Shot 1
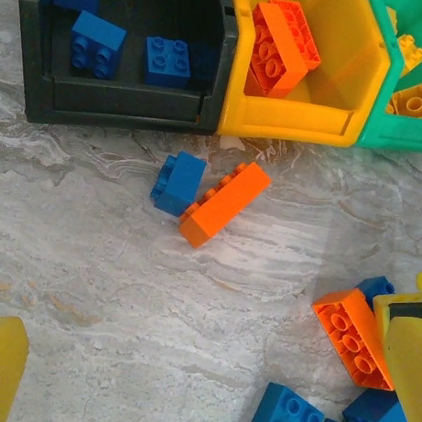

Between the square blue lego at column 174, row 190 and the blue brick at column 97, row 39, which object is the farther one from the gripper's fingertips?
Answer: The blue brick.
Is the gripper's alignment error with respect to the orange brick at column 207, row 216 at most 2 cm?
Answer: Nope.
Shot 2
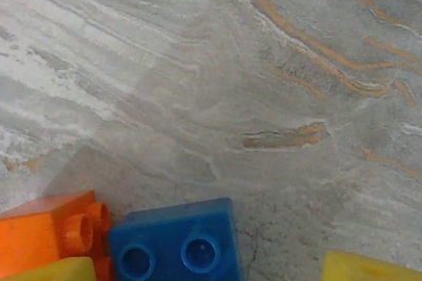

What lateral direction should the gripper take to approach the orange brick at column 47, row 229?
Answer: Left.
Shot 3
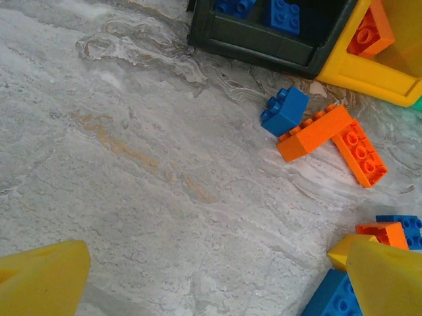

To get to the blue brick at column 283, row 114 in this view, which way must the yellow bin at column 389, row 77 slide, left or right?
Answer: Left.
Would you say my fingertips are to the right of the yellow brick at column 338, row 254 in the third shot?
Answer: Nope.
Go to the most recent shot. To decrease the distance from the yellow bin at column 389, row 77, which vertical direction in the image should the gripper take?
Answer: Up.
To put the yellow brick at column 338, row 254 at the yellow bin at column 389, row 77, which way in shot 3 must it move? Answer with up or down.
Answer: Up.
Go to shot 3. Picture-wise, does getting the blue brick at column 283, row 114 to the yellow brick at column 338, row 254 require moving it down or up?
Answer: Down.
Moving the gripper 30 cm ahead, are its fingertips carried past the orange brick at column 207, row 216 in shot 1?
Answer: Yep.
